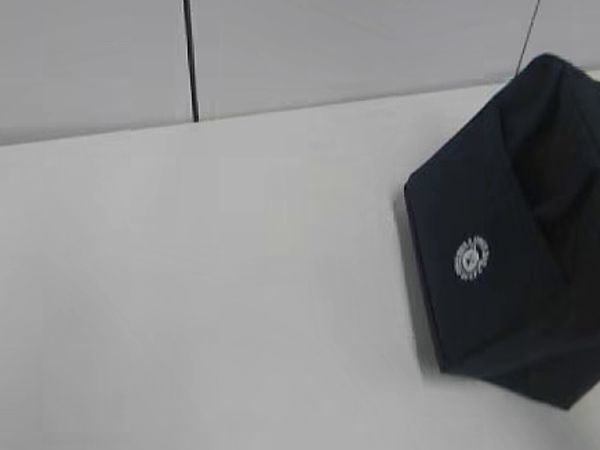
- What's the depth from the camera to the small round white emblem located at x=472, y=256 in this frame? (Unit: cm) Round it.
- 54 cm
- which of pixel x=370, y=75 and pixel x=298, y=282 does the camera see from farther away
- Pixel x=370, y=75
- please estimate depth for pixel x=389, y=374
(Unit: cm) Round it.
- 56 cm
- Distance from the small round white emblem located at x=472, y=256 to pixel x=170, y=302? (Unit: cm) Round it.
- 27 cm
